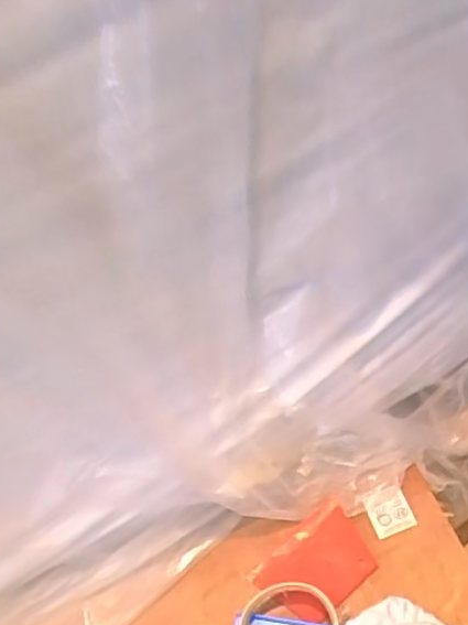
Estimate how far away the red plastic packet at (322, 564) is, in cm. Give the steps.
Edges: (339, 506), (257, 589)
Actual size ≈ 11.1 cm
Apparent size = √((339 - 257)² + (589 - 506)²) = 117 px
Focal length ≈ 710 px
Distance from the camera = focal length · actual size / apparent size = 710 · 11.1 / 117 = 67.4 cm
